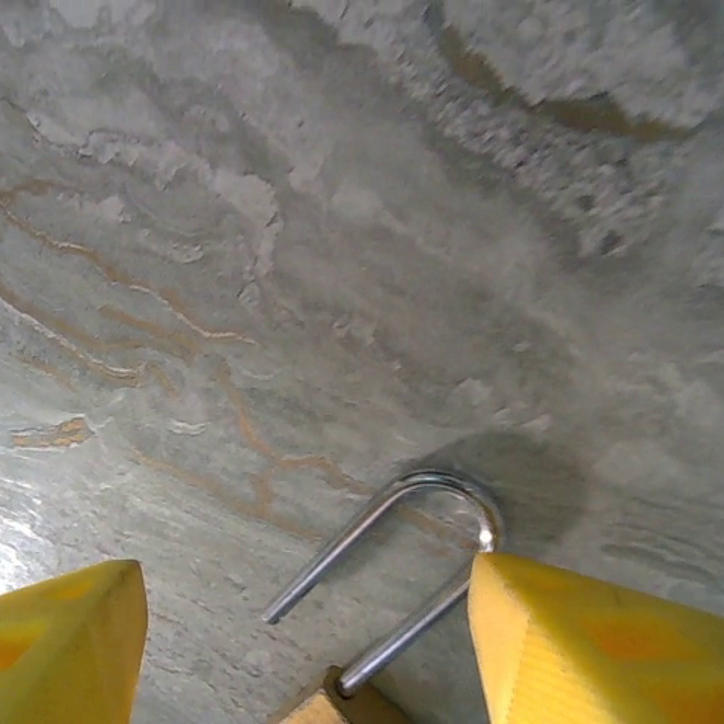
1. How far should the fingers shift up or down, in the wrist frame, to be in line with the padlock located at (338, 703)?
Down by 4.4 centimeters
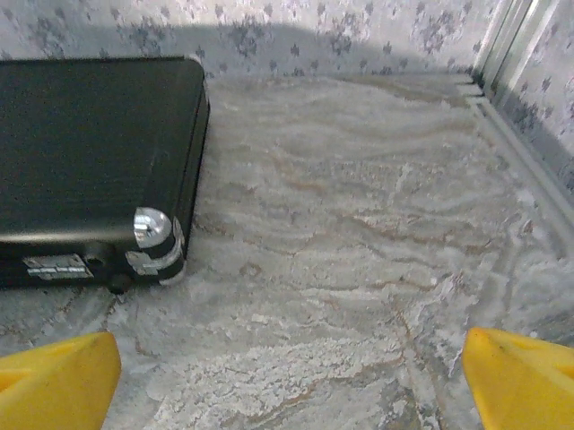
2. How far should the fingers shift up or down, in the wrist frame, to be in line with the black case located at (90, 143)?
Up by 1.8 centimeters
